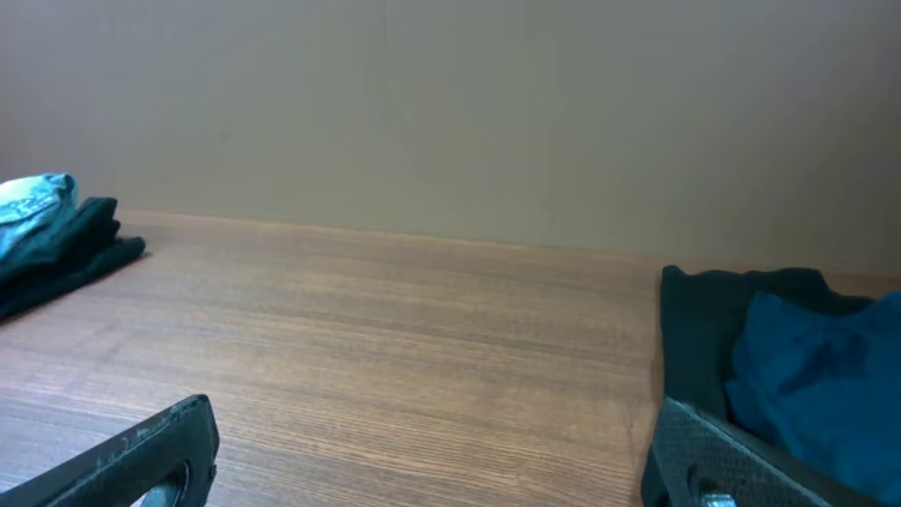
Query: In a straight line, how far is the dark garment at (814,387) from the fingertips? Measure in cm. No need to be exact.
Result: About 37 cm.
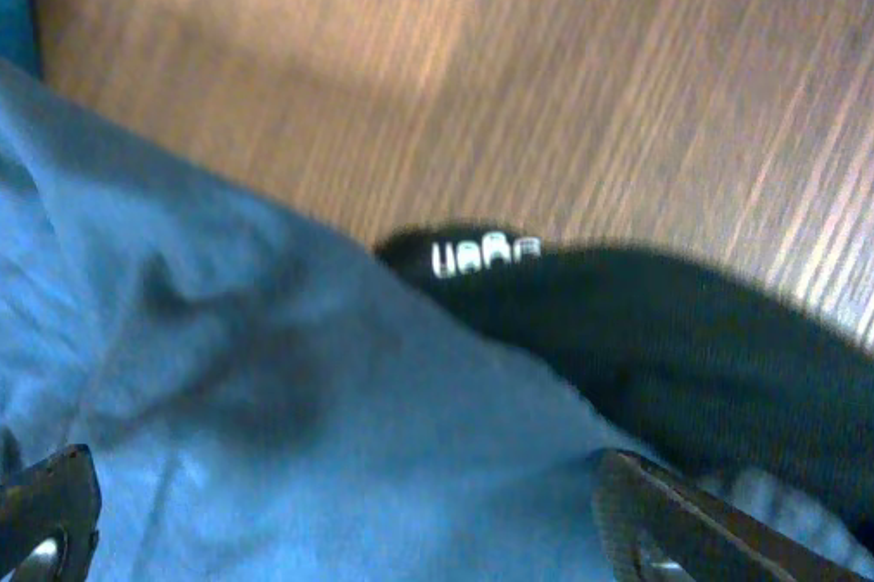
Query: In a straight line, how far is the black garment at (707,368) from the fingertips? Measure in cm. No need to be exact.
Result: About 10 cm.
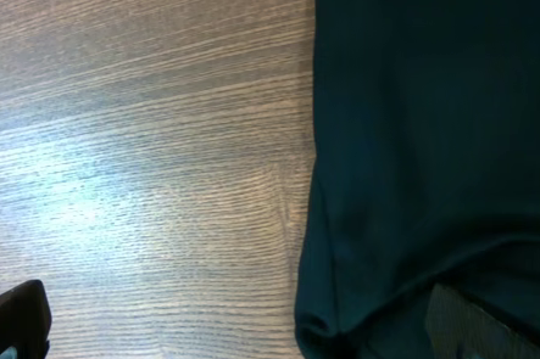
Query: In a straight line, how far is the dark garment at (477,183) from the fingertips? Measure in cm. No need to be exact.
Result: About 13 cm.
